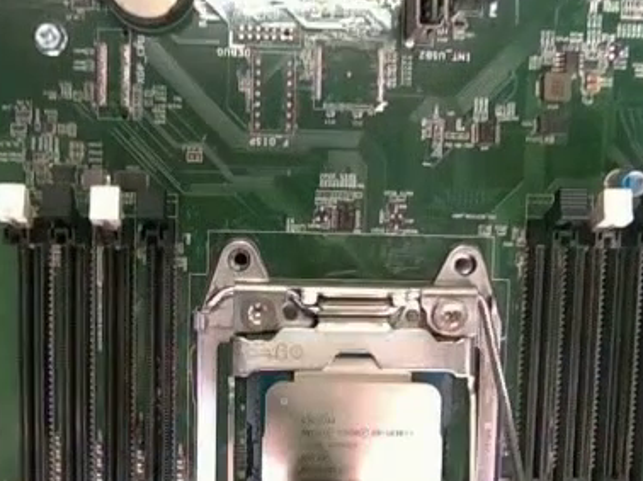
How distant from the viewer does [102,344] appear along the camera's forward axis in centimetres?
16.2

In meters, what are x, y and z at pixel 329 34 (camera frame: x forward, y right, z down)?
(0.168, 0.002, -0.050)

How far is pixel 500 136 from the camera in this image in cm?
17.2

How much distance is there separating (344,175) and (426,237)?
26 millimetres

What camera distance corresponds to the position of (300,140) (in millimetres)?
168

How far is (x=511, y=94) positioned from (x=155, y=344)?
10.8cm

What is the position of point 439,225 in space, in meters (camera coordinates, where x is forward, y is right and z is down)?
(0.171, 0.029, -0.004)

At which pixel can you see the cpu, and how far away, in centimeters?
[359,446], 16.3 centimeters

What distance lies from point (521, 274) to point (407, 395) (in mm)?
43

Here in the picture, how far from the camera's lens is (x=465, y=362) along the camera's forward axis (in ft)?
0.547

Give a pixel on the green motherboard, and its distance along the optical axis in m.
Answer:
[305, 109], 0.168 m

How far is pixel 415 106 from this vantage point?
0.170m

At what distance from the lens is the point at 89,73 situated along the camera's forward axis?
16.3cm

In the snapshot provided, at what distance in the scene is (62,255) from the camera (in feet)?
0.519

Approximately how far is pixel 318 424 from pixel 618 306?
0.081 m

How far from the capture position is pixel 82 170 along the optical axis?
0.536 ft
